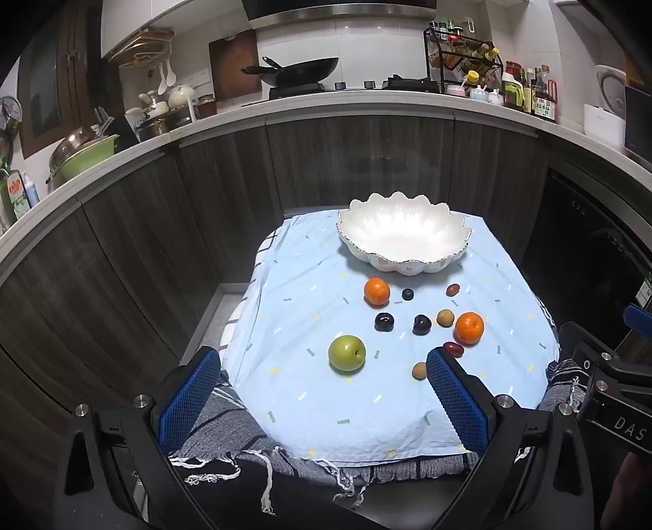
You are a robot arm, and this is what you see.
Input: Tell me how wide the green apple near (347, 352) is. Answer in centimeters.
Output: about 4.8 cm
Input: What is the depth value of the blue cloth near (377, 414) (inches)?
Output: about 10.5 in
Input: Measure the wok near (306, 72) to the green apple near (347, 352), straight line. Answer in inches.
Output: about 37.1 in
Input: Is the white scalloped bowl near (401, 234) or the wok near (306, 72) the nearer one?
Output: the white scalloped bowl
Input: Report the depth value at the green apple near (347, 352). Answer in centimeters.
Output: about 30.3 cm
